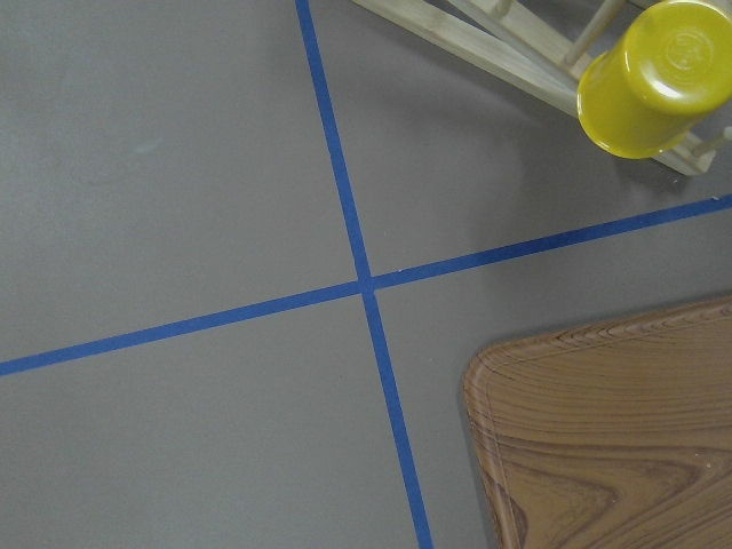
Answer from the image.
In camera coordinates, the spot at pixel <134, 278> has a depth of 0.398 m.
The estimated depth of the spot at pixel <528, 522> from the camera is 0.360 m.
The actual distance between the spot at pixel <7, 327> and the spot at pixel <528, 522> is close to 0.404 m.
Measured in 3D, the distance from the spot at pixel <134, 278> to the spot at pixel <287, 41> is 0.215 m.
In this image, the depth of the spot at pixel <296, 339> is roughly 0.391 m.
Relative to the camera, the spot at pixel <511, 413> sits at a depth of 0.366 m.
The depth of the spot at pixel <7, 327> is 0.399 m.
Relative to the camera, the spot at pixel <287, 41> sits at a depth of 0.408 m.
